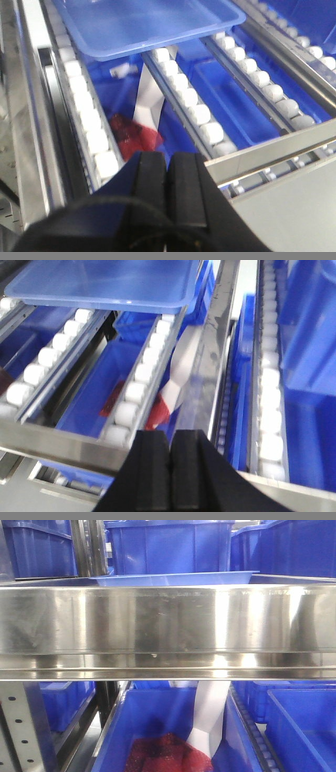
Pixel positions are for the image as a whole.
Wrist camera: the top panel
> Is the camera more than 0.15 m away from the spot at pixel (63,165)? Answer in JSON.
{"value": true}
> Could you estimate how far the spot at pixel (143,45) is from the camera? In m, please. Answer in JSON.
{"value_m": 0.430}
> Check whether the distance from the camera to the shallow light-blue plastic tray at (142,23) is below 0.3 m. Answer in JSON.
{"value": false}
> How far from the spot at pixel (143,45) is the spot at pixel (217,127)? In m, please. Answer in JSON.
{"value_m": 0.182}
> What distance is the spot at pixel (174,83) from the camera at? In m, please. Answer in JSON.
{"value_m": 0.419}
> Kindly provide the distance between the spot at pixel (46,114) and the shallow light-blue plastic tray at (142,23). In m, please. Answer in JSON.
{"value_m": 0.242}
